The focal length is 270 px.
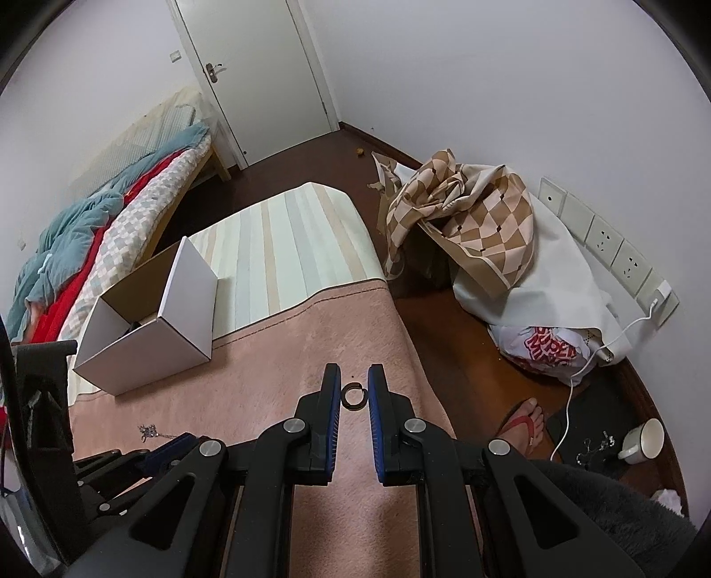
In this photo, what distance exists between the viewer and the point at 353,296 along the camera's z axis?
23.6cm

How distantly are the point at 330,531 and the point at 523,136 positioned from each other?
799 mm

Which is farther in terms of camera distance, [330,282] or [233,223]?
[233,223]

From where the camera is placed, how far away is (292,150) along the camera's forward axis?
203.8 cm

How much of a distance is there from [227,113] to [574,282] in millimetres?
2437

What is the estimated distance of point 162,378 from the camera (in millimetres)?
228

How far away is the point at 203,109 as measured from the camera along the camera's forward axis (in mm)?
1469

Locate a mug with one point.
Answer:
(645, 440)

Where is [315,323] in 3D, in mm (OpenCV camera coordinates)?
(-32, 18, 226)

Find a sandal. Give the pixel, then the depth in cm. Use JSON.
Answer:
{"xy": [526, 420], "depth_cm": 44.2}

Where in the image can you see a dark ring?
(354,396)

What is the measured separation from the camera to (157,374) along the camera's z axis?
22.1cm

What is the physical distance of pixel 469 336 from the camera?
2.159ft

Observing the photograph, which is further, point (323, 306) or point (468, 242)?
point (468, 242)

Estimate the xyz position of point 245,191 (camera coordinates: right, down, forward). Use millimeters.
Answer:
(-746, -766, 1685)

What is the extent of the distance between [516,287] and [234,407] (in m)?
0.569

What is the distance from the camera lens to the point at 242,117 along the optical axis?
173.6 cm

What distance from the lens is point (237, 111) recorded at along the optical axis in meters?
1.687

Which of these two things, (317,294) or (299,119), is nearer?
(317,294)

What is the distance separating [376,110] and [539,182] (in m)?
1.151
